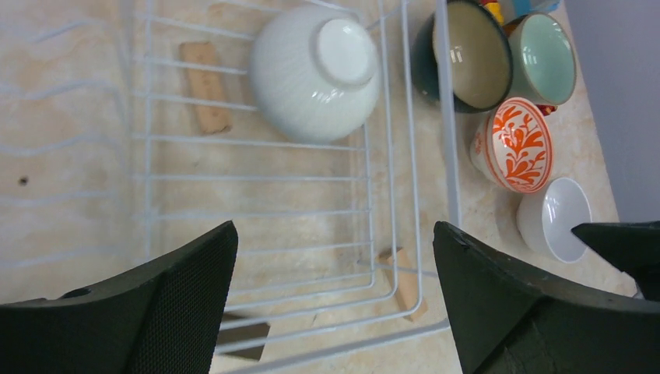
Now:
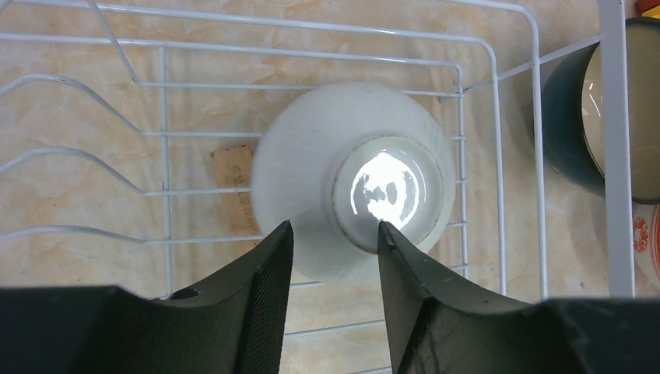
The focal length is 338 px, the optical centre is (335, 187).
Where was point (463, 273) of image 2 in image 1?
[366, 164]
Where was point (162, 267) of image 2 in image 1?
[135, 128]
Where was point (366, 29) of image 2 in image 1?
out of view
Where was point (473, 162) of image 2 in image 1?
hidden
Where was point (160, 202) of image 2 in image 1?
[136, 78]
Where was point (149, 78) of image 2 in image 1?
out of view
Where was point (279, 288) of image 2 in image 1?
on the gripper
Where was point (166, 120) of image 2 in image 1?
[144, 18]
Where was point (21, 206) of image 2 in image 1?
[14, 62]
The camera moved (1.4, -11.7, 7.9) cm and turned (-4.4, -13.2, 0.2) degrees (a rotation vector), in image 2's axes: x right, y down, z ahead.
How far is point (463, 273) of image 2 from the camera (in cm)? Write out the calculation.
Same point in image 1: (366, 164)
Lens distortion: small
Without the rotation = (366, 164) rotated by (4.4, 13.2, -0.2) degrees = (448, 136)
Parallax in y = 136 − 273 = -137 px
Pixels from centre = 136 − 187 = -51 px
Depth = (focal length × move down − pixels from centre × move ahead) / parallax = (338 × (-11.7) − (-51) × 7.9) / (-137) = (-3954.6 − (-402.9)) / (-137) = -3551.7 / (-137) = 25.9 cm
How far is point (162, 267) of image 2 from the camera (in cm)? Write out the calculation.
Same point in image 1: (135, 128)
Lens distortion: small
Without the rotation = (135, 128) rotated by (4.4, 13.2, -0.2) degrees = (227, 109)
Parallax in y = 109 − 267 = -158 px
Pixels from centre = 109 − 187 = -78 px
Depth = (focal length × move down − pixels from centre × move ahead) / parallax = (338 × (-11.7) − (-78) × 7.9) / (-158) = (-3954.6 − (-616.2)) / (-158) = -3338.4 / (-158) = 21.1 cm
